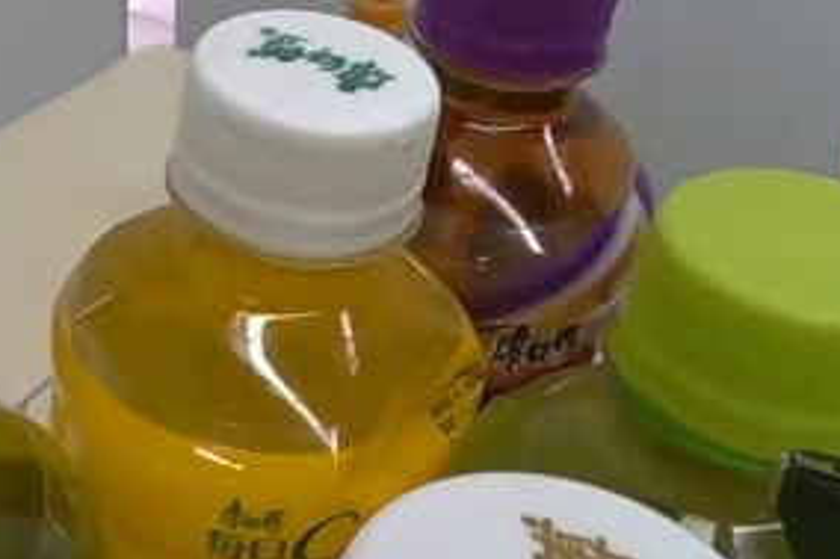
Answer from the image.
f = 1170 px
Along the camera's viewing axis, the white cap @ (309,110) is 130 mm out.
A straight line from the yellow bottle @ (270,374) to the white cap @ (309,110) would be 33 mm long.
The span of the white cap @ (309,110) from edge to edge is 29 mm.
